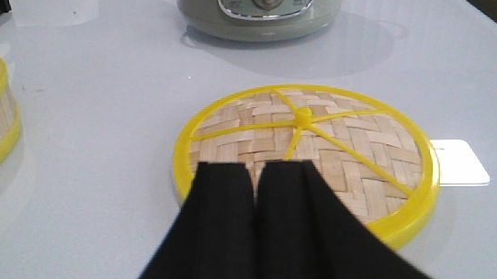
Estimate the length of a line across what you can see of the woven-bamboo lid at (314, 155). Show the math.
True size: about 21.3 cm
Opposite edges: (186, 125), (438, 185)
Size in the image = sqrt((438 - 186)^2 + (185 - 125)^2) = 259 px
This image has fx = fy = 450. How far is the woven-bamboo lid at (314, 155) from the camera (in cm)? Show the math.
Depth = focal length * true size / size in the image = 450 * 21.3 / 259 = 37.0 cm
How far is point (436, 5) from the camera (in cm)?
75.2
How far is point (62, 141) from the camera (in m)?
0.427
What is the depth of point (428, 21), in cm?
68.5
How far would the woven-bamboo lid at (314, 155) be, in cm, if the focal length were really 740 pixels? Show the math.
Depth = focal length * true size / size in the image = 740 * 21.3 / 259 = 60.9 cm
